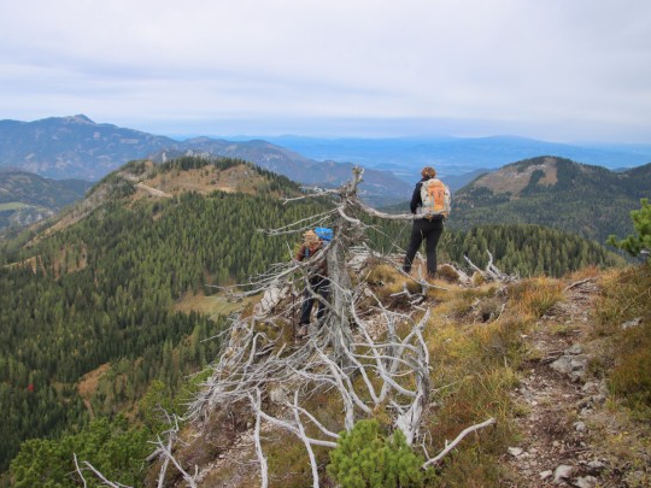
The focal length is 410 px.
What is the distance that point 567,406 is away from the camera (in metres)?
6.44

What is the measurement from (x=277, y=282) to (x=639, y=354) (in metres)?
7.09

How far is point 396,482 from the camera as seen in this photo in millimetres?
4831

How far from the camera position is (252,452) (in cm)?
992

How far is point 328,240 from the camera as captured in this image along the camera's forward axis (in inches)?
457

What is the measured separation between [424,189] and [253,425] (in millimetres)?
8504

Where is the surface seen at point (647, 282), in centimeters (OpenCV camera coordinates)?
(649, 78, 869)

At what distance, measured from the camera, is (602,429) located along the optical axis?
5.65m

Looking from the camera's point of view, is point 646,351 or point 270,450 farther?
point 270,450

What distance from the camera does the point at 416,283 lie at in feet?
48.0

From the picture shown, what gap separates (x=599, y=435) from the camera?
5578 millimetres

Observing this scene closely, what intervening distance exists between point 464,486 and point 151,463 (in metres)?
19.9

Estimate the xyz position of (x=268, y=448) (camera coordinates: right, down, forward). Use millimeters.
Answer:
(-1241, 4409, 8849)

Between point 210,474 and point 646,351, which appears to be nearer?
point 646,351

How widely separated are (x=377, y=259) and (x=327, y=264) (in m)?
1.39

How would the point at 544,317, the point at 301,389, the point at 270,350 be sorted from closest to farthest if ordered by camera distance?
the point at 544,317, the point at 301,389, the point at 270,350

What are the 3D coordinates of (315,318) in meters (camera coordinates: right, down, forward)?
(-0.34, 2.38, 13.15)

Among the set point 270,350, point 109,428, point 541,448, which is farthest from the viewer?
point 109,428

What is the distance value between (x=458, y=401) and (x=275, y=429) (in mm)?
5023

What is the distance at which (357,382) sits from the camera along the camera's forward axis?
32.5 ft

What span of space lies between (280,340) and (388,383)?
25.3 ft

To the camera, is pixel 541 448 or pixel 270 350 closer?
pixel 541 448

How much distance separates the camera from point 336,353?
955 cm
